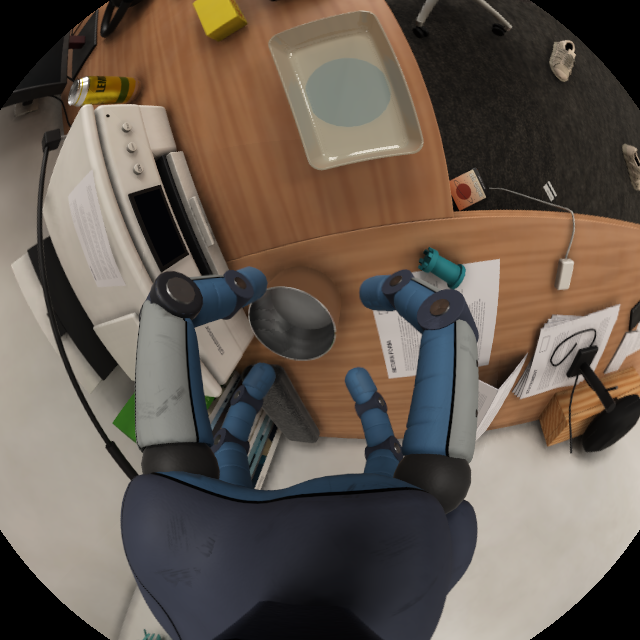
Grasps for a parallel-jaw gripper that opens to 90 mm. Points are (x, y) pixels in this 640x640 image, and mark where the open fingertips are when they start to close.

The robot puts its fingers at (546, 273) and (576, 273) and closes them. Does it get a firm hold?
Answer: Yes

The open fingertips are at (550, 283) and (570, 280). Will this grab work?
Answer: Yes

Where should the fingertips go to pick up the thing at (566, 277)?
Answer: [[561, 244], [563, 292]]

